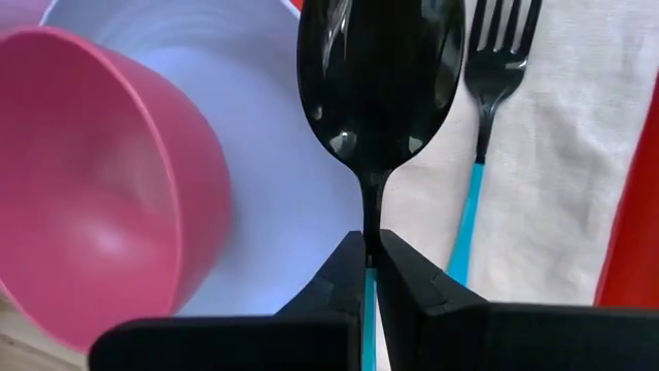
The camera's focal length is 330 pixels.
Q1. Let me know the depth of the fork near (484, 124). In millimetres, please. Just the number.
A1. 155

Q2. Distance of the point at (513, 141) from the lens in millimetres? Just the number.
A2. 152

Q3. Which one is more distant from the lens: the black spoon near (380, 71) or the point at (96, 256)?
A3. point at (96, 256)

Q4. How much greater is the camera distance to the point at (253, 88) than to the point at (430, 158) in millimetres? Just the number.
A4. 28

Q5. For the point at (499, 70) and the point at (227, 107), which is farther from the camera?
A5. point at (227, 107)

Q6. What's the distance between the black spoon near (380, 71) and the point at (513, 141) in millimetres? Just the number.
A6. 92

